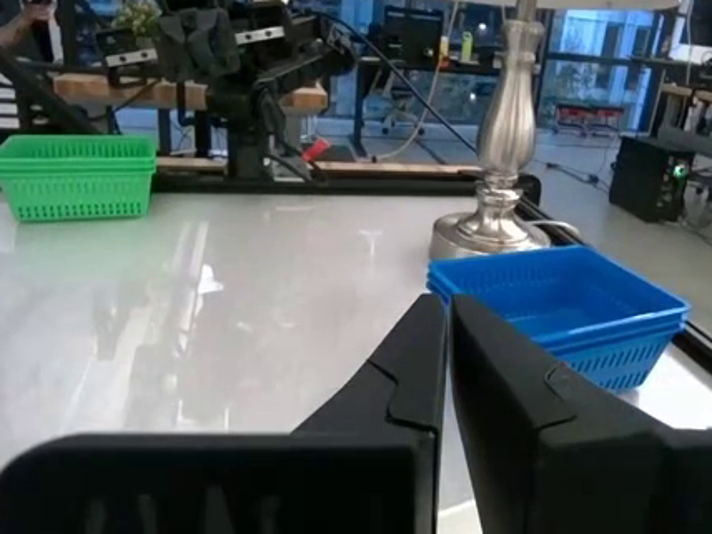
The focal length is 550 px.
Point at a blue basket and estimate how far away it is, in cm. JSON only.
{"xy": [578, 301], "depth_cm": 45.6}
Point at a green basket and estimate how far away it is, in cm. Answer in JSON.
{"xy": [74, 177], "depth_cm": 58.0}
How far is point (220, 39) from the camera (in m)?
0.529
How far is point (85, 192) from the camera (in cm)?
59.0
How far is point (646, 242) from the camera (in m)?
3.272
